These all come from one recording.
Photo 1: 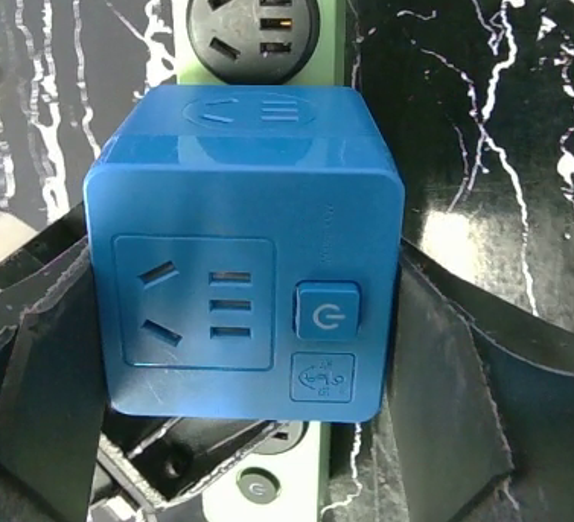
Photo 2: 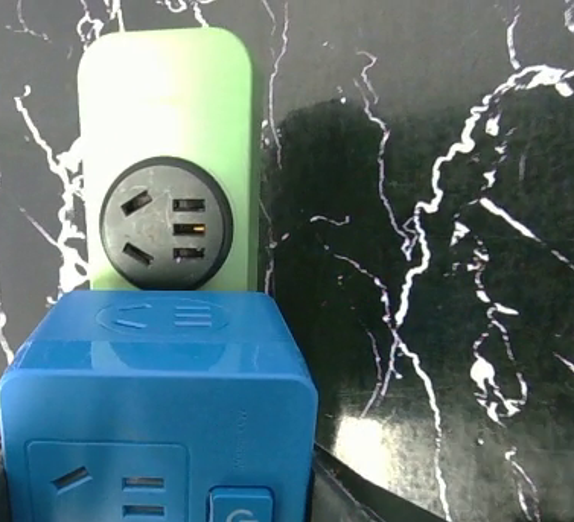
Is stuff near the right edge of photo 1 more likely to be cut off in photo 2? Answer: No
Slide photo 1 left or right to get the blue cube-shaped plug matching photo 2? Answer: Left
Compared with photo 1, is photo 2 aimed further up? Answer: Yes
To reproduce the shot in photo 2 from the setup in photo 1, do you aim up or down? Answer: Up
